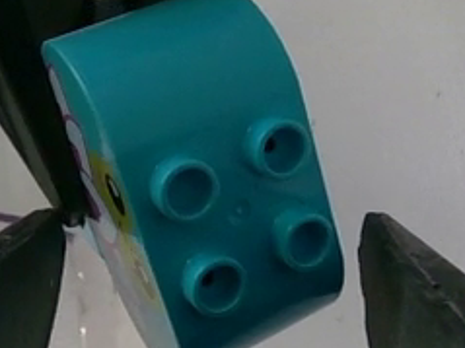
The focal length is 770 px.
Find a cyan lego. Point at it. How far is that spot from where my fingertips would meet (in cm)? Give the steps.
Where the fingertips would meet: pixel (210, 225), depth: about 14.9 cm
Cyan lego: pixel (211, 222), depth: about 11.3 cm
Forward = object depth - fingertip depth = 11.3 - 14.9 = -3.6 cm
Right of the fingertips: about 0.1 cm
Down from the fingertips: about -0.5 cm
Straight-line distance = sqrt(forward^2 + right^2 + down^2) = sqrt((-3.6)^2 + 0.1^2 + (-0.5)^2) = 3.6 cm
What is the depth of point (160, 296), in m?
0.115
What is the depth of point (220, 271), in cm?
11.5
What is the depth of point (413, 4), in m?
0.426
